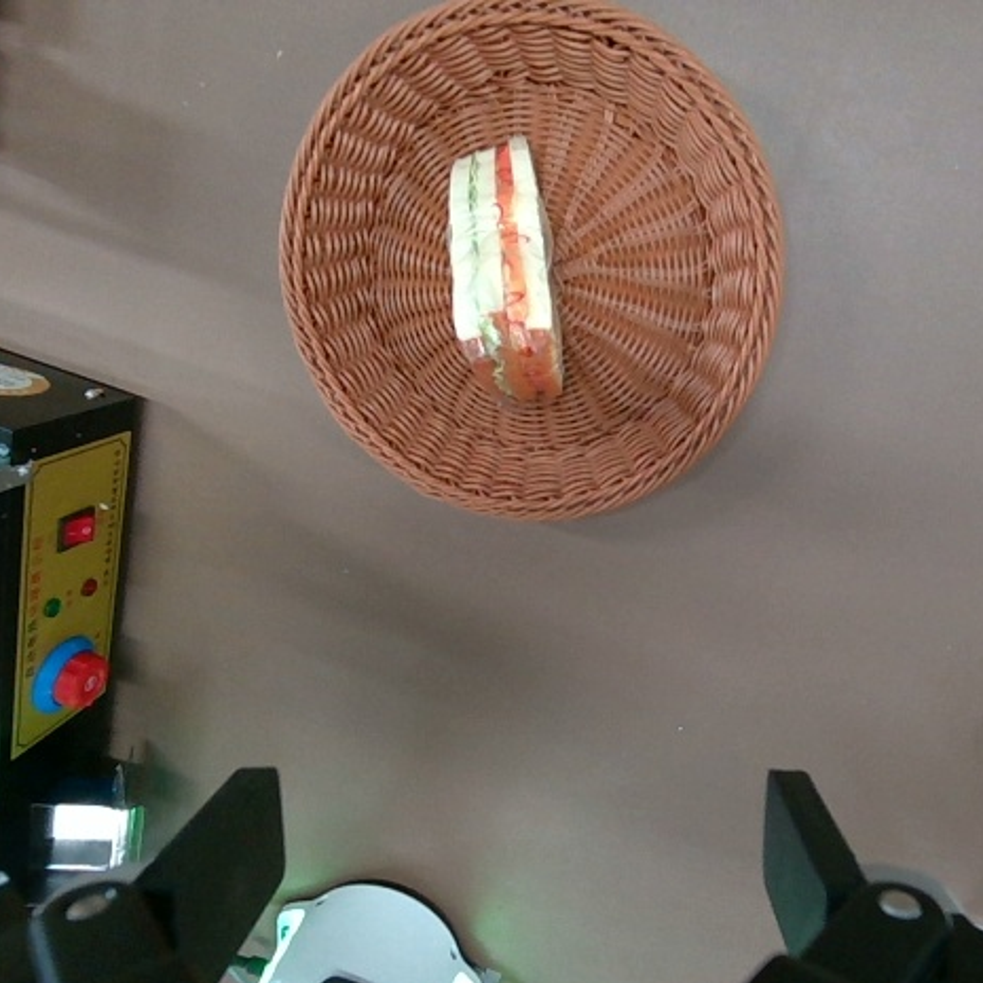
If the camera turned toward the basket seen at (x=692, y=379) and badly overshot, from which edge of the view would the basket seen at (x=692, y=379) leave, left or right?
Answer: Left
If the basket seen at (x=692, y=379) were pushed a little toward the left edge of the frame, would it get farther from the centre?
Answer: No
